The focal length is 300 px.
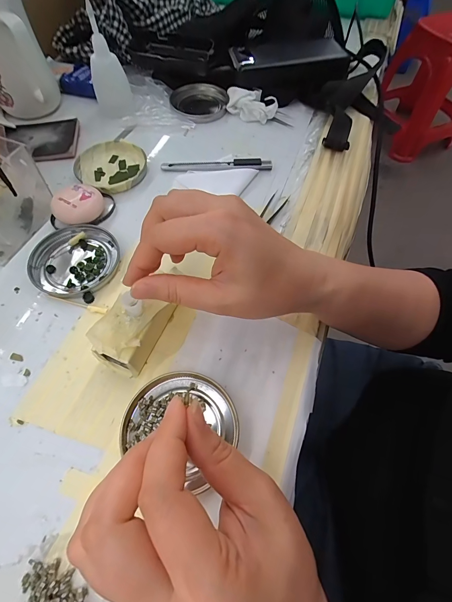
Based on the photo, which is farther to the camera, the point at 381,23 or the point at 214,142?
the point at 381,23

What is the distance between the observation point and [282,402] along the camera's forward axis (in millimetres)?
227

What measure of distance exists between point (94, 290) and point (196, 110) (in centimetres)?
37.2

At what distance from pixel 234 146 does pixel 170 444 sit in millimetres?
358

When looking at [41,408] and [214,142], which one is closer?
[41,408]

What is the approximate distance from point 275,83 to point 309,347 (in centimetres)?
36.1

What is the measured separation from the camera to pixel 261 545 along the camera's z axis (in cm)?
12.8

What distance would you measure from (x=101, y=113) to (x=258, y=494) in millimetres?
466

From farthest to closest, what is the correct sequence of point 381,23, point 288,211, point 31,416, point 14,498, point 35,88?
1. point 381,23
2. point 35,88
3. point 288,211
4. point 31,416
5. point 14,498

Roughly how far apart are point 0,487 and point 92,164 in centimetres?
31.9

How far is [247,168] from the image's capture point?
346mm

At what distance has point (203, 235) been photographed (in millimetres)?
171

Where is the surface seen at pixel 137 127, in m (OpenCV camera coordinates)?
(-0.114, -0.224, 0.392)

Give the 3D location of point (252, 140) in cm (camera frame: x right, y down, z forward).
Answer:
(3.3, -20.4, 38.6)

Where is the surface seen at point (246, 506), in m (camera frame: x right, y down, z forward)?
(0.010, 0.095, 0.140)

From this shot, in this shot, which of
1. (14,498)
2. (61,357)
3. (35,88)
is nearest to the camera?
(14,498)

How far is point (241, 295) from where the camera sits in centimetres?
18.6

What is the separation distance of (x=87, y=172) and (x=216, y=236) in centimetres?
25.8

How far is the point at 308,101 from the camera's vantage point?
0.420 metres

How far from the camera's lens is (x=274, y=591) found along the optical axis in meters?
0.117

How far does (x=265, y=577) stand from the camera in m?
0.118

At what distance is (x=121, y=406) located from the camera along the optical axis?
0.224m

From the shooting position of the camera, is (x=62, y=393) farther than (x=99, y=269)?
No
